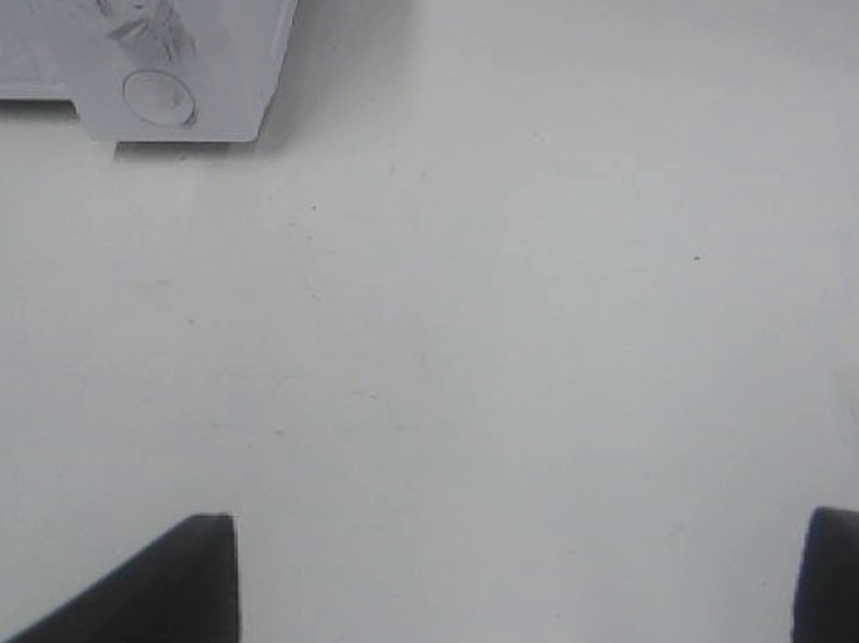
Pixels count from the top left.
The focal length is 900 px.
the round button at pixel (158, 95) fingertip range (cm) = 43.1
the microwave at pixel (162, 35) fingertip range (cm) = 41.3
